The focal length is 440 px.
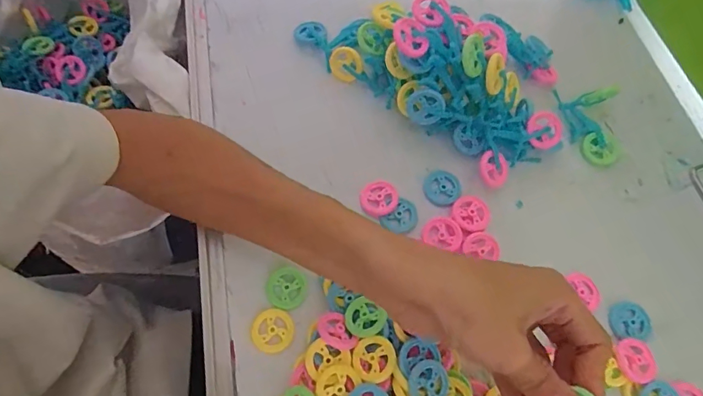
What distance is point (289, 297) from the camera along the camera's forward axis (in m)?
0.317

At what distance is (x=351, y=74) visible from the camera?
0.384 metres

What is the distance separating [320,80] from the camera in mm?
393

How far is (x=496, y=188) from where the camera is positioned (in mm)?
356

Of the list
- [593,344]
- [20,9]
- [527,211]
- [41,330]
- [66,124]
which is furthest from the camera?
[20,9]

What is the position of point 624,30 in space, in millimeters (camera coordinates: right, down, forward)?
(270, -165, 431)

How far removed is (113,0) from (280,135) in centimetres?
34.0

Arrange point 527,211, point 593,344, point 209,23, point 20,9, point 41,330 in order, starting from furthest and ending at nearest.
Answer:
point 20,9, point 209,23, point 527,211, point 41,330, point 593,344

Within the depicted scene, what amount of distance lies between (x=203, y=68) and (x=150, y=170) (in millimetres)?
140

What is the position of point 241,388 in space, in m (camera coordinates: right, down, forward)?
(-0.075, 0.128, 0.295)

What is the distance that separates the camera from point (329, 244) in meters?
0.243

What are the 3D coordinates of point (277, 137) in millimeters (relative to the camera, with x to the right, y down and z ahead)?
(-67, -56, 398)

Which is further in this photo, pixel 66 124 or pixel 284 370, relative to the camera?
pixel 284 370

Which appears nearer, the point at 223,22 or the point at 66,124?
the point at 66,124

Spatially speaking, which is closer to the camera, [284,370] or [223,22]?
[284,370]

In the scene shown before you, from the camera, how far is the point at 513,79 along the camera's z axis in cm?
36.9

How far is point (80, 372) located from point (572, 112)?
45.7 centimetres

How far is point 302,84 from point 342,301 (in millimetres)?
198

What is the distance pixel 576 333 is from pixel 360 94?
25.3 cm

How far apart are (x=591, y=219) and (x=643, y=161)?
0.260ft

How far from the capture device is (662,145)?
0.389 m

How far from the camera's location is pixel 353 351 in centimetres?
29.0

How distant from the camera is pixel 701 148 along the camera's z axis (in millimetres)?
387
